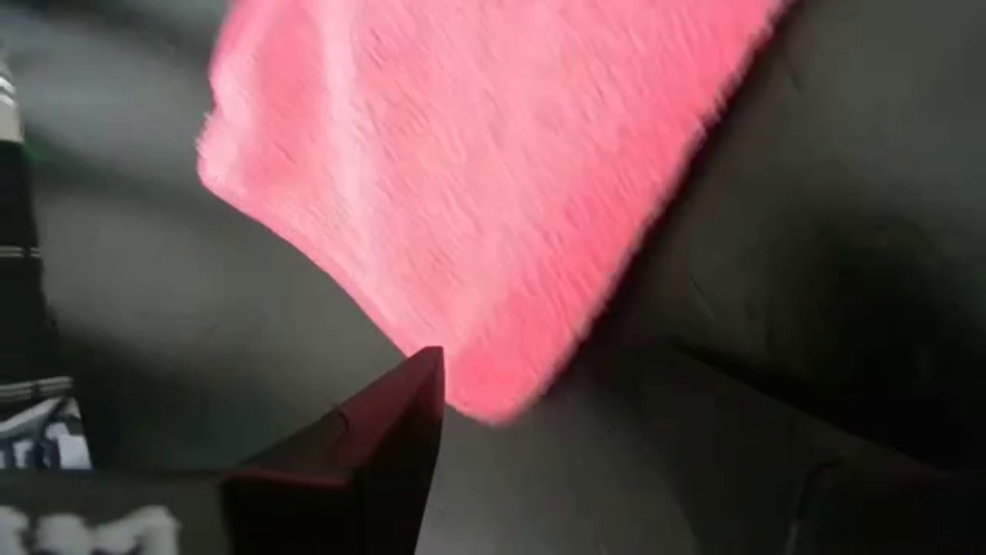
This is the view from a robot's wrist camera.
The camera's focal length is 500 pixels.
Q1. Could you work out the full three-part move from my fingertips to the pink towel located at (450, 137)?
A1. left: 2.2 cm / up: 4.4 cm / forward: 4.3 cm

